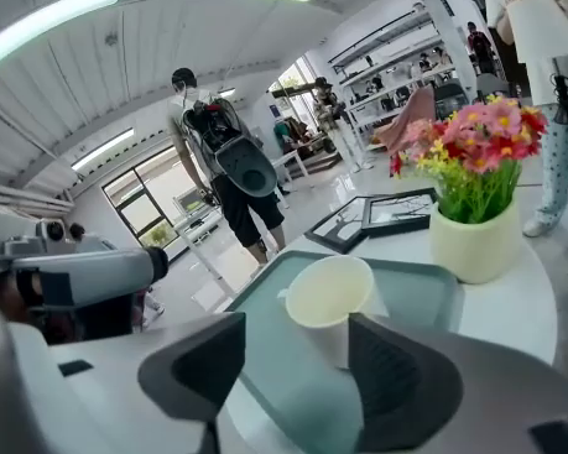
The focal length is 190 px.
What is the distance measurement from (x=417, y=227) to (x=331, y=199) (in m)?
2.276

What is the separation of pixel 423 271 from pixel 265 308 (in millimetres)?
253

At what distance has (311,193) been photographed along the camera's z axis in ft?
10.245

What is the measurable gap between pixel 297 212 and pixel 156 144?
12.619ft

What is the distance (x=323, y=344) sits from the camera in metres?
0.142

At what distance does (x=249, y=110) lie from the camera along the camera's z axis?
461.4cm

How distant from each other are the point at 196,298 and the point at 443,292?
241.8cm

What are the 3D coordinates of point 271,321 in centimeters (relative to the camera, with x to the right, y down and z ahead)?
(-2.0, 14.9, 27.8)

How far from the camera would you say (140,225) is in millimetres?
3928

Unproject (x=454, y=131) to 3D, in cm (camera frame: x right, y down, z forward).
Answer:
(14.9, -8.3, 11.6)

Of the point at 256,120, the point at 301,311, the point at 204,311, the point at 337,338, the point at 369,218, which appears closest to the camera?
the point at 337,338

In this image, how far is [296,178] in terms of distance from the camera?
4.557m

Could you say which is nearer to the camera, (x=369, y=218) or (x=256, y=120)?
(x=369, y=218)

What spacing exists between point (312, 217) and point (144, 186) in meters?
4.125

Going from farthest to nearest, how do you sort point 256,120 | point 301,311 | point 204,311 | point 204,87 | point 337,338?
1. point 256,120
2. point 204,87
3. point 204,311
4. point 301,311
5. point 337,338

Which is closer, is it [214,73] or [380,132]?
[380,132]

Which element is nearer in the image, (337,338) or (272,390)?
(337,338)

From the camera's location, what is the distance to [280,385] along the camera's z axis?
0.176 m

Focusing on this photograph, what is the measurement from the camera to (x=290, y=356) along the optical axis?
20.6 centimetres

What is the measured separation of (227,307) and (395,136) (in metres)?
2.195

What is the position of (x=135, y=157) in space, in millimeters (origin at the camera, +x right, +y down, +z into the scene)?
(-3479, -1594, 3560)

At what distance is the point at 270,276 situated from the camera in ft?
1.298

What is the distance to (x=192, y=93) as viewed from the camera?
1.077m
